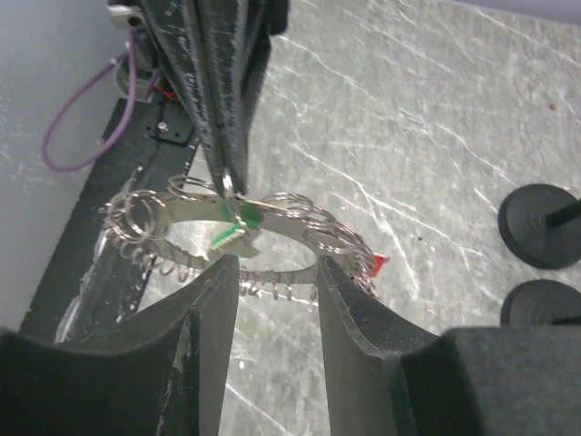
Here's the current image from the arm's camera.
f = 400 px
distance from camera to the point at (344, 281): 11.4 centimetres
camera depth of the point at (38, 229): 48.1 centimetres
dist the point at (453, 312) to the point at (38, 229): 50.9 centimetres
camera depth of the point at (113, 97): 54.3 centimetres
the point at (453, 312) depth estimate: 45.7 centimetres
